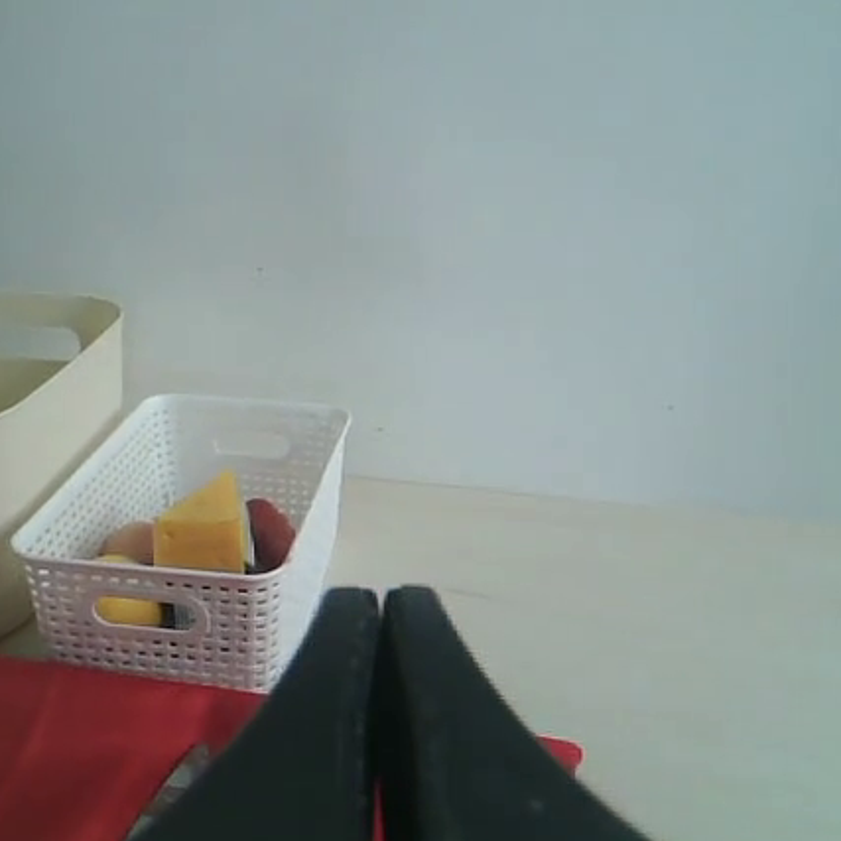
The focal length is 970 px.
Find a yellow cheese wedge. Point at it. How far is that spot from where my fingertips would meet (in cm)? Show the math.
Where the fingertips would meet: pixel (386, 659), depth ≈ 12.0 cm
Yellow cheese wedge: pixel (201, 532), depth ≈ 53.0 cm
Ahead = object depth - fingertip depth = 53.0 - 12.0 = 41.0 cm
Right of the fingertips ≈ -9.6 cm
Down from the fingertips ≈ 4.6 cm
Distance = √(ahead² + right² + down²) = √(41.0² + (-9.6)² + 4.6²) = 42.4 cm
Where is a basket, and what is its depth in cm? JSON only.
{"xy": [245, 627], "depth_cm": 49.3}
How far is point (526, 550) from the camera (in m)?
0.671
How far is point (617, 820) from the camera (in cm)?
7.1
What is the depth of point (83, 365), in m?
0.604
